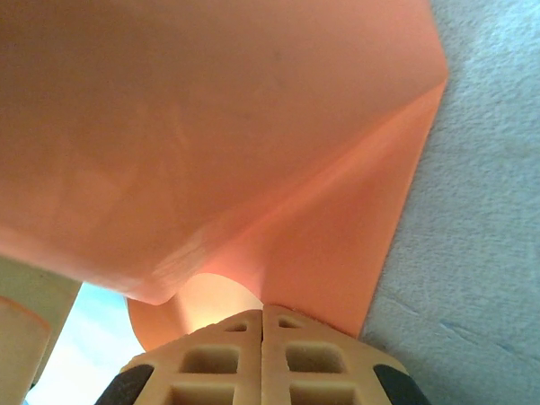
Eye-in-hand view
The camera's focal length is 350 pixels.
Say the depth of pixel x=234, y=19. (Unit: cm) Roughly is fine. 6 centimeters
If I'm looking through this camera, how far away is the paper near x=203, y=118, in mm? 70 millimeters
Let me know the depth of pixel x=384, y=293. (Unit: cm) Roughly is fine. 7 centimeters
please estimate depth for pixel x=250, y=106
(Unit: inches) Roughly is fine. 3 inches
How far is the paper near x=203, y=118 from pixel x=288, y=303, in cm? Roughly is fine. 5 centimeters
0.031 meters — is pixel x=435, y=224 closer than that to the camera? no
